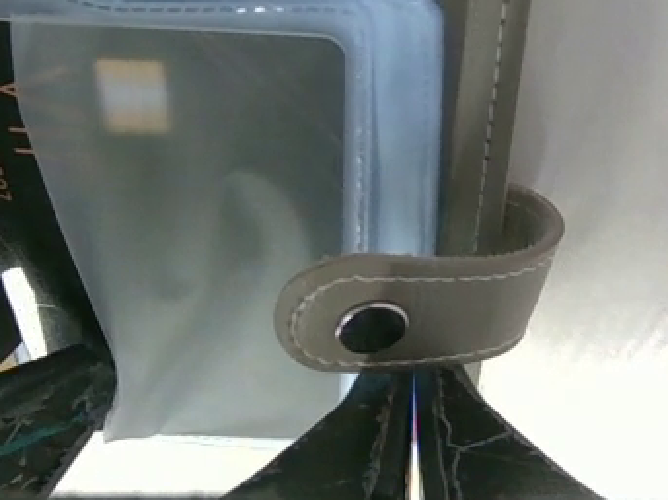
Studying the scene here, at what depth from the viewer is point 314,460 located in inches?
3.51

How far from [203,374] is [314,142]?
0.180 feet

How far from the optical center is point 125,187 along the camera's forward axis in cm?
13.0

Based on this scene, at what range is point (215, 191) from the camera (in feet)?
0.421

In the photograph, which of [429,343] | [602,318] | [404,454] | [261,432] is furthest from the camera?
[261,432]

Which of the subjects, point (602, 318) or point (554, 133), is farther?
point (602, 318)

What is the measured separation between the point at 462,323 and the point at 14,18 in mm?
72

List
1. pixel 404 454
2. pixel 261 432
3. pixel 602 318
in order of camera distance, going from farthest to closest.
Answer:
1. pixel 261 432
2. pixel 602 318
3. pixel 404 454

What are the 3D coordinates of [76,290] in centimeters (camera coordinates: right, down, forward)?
(-4.2, 0.7, 14.4)

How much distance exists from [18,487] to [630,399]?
0.107 meters

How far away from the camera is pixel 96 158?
5.01 inches

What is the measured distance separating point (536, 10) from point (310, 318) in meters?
0.051

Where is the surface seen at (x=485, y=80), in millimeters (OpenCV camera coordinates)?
(21, -23, 114)

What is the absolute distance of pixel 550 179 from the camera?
0.418 ft

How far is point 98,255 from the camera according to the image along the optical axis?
139 millimetres

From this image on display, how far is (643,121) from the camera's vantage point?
0.118 m

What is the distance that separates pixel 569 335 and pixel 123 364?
0.080 meters

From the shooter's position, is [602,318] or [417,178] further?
[602,318]

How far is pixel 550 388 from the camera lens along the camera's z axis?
157 mm

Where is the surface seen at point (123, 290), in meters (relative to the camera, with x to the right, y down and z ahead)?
(-0.034, 0.007, 0.143)

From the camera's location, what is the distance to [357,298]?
0.349 feet

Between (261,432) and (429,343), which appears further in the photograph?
(261,432)

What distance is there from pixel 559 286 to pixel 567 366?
20mm
